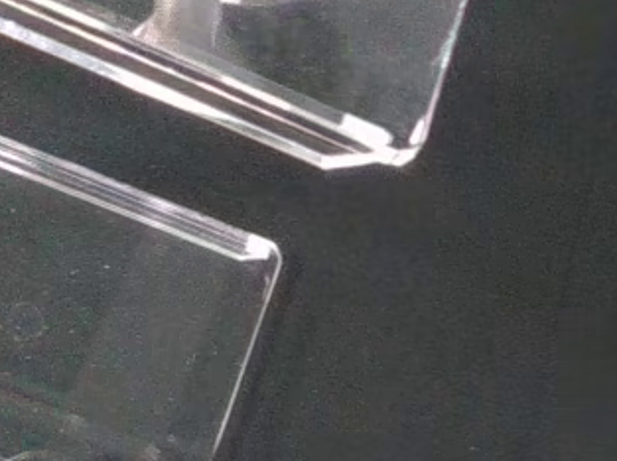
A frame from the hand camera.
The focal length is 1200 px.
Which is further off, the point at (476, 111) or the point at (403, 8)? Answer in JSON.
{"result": "point at (476, 111)"}
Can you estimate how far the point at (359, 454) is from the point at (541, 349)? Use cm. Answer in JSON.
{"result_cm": 7.6}
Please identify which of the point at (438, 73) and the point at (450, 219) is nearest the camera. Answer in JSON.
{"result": "point at (438, 73)"}
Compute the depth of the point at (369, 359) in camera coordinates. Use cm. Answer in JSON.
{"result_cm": 37.8}
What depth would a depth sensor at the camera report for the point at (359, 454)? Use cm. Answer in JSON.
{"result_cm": 36.2}
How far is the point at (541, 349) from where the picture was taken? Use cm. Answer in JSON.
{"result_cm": 39.6}
